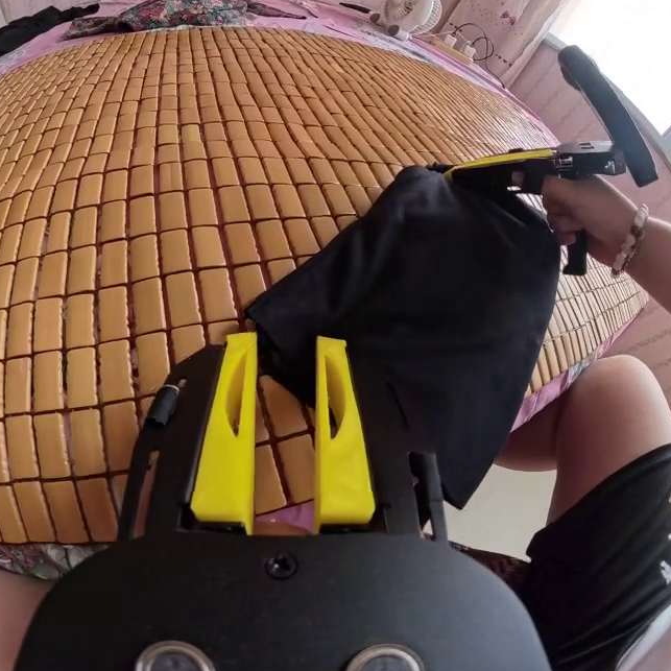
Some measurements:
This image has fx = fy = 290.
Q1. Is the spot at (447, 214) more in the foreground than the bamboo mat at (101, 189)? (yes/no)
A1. no

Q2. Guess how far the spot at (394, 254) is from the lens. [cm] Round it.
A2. Depth: 22 cm.

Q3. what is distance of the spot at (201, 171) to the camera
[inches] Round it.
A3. Somewhere near 8 in.

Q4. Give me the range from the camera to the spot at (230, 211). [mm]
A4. 208 mm.

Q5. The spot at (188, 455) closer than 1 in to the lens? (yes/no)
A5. no

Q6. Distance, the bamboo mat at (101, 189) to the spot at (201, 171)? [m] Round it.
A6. I get 0.09 m.

